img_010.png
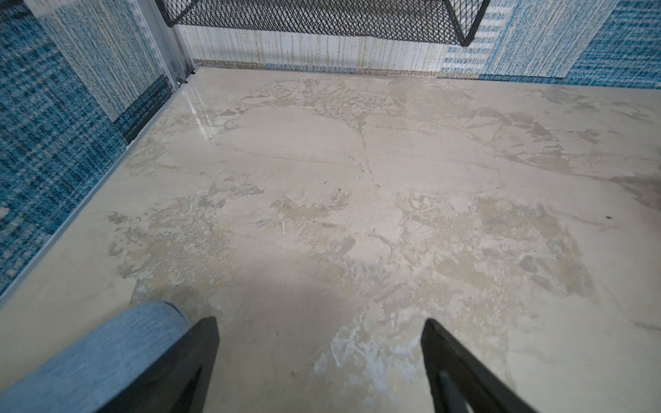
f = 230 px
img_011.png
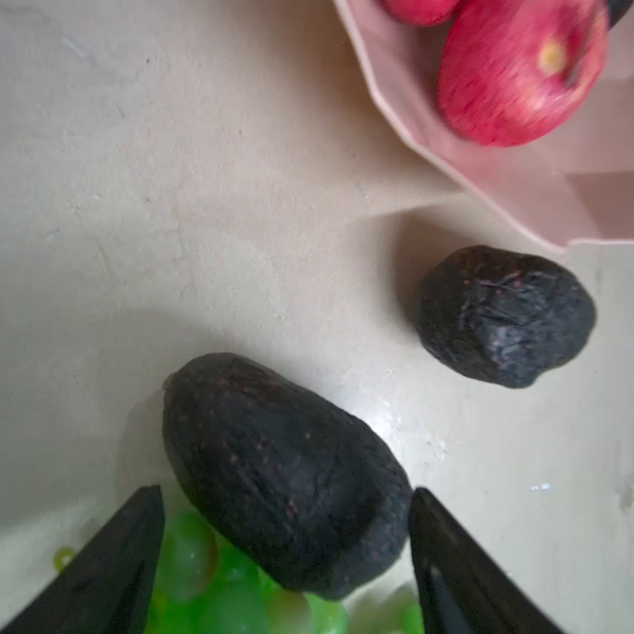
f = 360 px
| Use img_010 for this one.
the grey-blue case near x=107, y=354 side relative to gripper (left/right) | left |
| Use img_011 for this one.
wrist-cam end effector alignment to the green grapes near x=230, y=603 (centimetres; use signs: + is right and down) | [-1.3, 1.9] |
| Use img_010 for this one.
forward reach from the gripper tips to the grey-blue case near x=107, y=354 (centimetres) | 1.1 |
